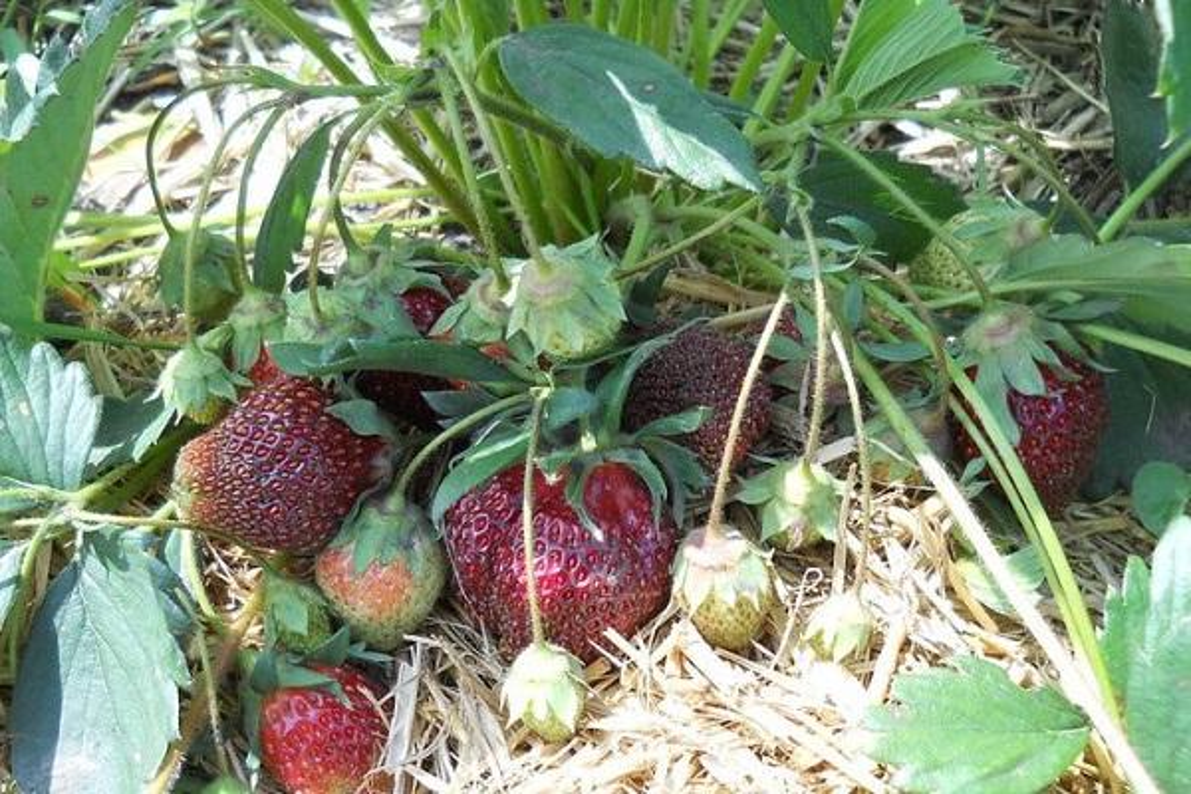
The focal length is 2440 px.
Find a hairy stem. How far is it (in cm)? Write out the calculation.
Position in the image: (530, 525)
Edges: (534, 399), (534, 644)
Size in pixels = 644 - 399 = 245 px
Real size ~ 4.3 cm
Depth = focal length * real size / size in pixels = 2440 * 4.3 / 245 = 42.8 cm
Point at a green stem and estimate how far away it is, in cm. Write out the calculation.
Position in the image: (1033, 507)
Edges: (874, 284), (1112, 701)
Size in pixels = sqrt((1112 - 874)**2 + (701 - 284)**2) = 480 px
Real size ~ 8.5 cm
Depth = focal length * real size / size in pixels = 2440 * 8.5 / 480 = 43.2 cm
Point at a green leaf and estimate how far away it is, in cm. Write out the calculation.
Position in the image: (628, 104)
Edges: (507, 38), (759, 175)
Size in pixels = sqrt((759 - 507)**2 + (175 - 38)**2) = 287 px
Real size ~ 5.1 cm
Depth = focal length * real size / size in pixels = 2440 * 5.1 / 287 = 43.4 cm
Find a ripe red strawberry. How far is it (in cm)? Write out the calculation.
Position in the image: (562, 556)
Edges: (449, 552), (671, 560)
Size in pixels = sqrt((671 - 449)**2 + (560 - 552)**2) = 222 px
Real size ~ 4.1 cm
Depth = focal length * real size / size in pixels = 2440 * 4.1 / 222 = 45.1 cm
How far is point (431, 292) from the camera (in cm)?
48.4
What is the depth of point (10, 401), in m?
0.475
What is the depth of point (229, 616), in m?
0.479
